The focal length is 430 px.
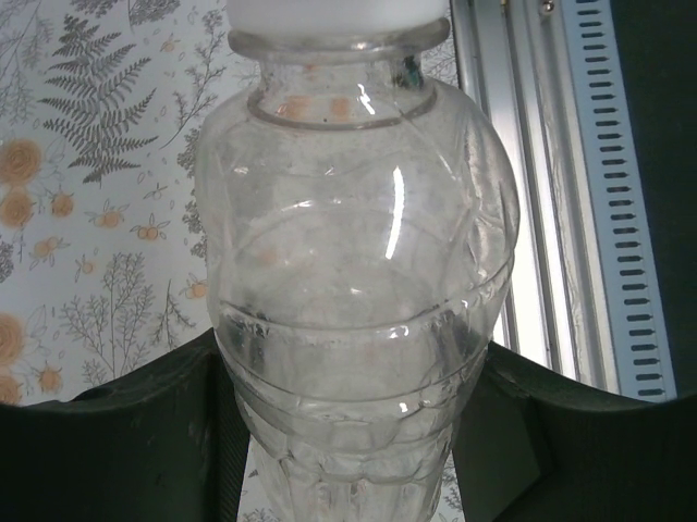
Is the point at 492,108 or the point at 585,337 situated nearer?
the point at 585,337

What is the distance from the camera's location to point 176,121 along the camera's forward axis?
0.353 metres

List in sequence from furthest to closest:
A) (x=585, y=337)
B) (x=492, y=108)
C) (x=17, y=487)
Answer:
(x=492, y=108)
(x=585, y=337)
(x=17, y=487)

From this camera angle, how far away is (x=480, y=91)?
1.142 ft

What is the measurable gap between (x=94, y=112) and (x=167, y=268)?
15.1cm

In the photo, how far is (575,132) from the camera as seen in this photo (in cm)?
34.0

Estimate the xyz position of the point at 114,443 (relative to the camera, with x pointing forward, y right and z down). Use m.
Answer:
(0.059, -0.032, 0.025)

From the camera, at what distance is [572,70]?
0.347 meters

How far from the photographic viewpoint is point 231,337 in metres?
0.115

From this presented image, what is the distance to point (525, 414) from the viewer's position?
6.9 centimetres

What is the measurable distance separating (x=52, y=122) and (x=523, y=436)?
425 millimetres

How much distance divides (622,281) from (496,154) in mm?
136

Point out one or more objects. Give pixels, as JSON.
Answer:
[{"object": "clear bottle", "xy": [354, 272]}]

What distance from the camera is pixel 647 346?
315 mm

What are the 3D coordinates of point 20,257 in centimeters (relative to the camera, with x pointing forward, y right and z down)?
(34.2, -26.2, -0.4)

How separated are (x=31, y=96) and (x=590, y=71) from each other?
0.471 meters

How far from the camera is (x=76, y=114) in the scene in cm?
35.8

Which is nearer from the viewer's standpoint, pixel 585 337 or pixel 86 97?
pixel 585 337
